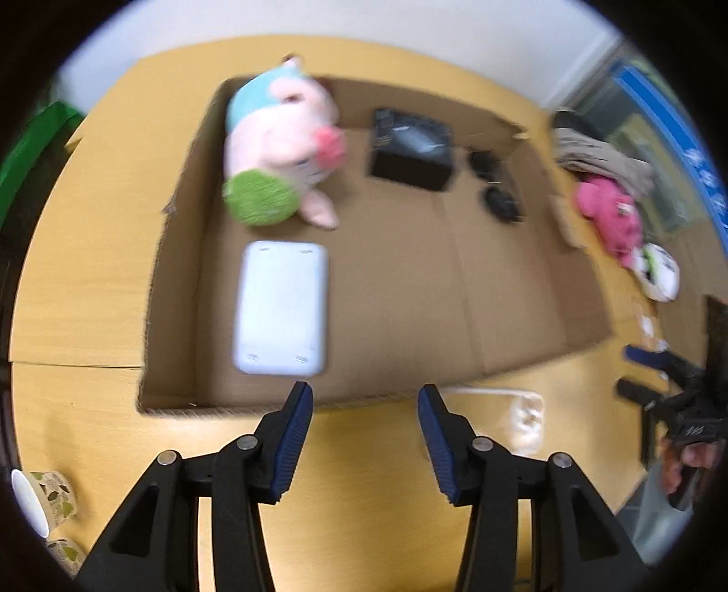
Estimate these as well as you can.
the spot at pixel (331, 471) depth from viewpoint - 21.0 cm.
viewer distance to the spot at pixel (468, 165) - 35.9 cm.
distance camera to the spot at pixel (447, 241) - 30.0 cm.
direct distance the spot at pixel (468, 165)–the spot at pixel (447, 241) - 16.8 cm.
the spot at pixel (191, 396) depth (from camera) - 18.6 cm.
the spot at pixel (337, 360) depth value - 23.4 cm.
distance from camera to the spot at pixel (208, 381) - 20.0 cm.
